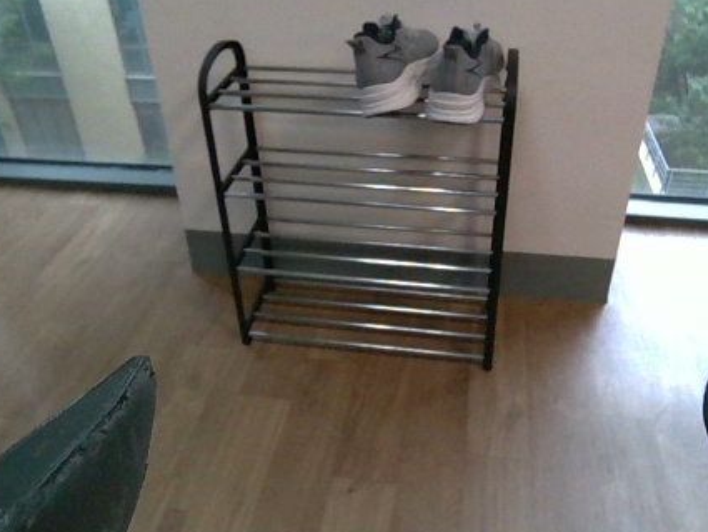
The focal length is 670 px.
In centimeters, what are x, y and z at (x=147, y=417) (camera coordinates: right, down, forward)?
(-3.0, 2.2, 9.9)

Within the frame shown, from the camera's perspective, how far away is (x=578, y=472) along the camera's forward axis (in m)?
1.010

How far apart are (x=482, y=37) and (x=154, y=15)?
1.951 feet

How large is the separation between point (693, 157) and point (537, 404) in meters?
0.758

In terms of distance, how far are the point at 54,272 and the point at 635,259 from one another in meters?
1.289

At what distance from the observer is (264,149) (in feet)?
4.204

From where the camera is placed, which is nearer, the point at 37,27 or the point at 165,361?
the point at 165,361

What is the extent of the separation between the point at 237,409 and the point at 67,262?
2.148ft

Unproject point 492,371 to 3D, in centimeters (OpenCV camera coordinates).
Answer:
(24.6, 18.6, 118.4)

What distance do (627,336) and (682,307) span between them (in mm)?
149

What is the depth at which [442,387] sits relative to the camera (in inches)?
45.63

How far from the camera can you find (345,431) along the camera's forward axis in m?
1.104

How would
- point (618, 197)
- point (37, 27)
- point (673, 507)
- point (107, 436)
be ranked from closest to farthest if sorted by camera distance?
point (107, 436), point (673, 507), point (618, 197), point (37, 27)

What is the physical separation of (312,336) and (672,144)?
0.915 metres

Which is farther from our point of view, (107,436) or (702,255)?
(702,255)

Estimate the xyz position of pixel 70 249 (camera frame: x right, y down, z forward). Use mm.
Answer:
(-671, -41, 1593)

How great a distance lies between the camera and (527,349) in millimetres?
1217

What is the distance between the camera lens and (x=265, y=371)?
1223mm

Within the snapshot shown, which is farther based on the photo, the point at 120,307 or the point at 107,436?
the point at 120,307

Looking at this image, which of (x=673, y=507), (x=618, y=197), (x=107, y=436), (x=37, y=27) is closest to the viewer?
(x=107, y=436)

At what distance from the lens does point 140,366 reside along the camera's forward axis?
9.6 cm

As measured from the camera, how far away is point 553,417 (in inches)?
42.95

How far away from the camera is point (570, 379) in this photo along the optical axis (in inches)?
45.33
